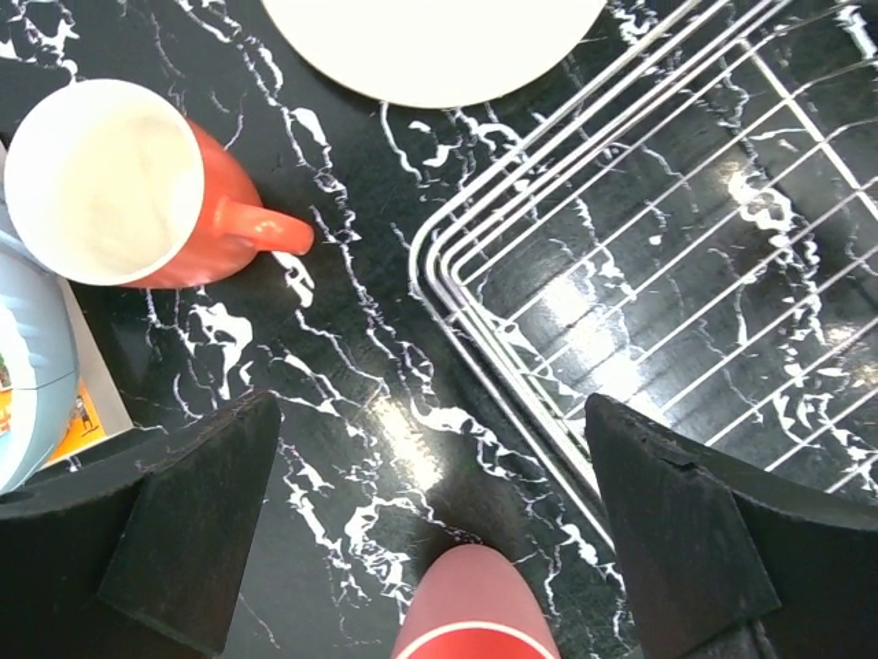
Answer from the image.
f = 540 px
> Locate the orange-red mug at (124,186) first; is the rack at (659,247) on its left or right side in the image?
right
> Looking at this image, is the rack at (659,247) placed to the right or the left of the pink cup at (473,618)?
right
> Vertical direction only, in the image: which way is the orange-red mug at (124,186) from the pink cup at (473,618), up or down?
up
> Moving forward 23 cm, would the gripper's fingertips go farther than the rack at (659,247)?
yes
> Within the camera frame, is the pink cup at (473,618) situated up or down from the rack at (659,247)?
down
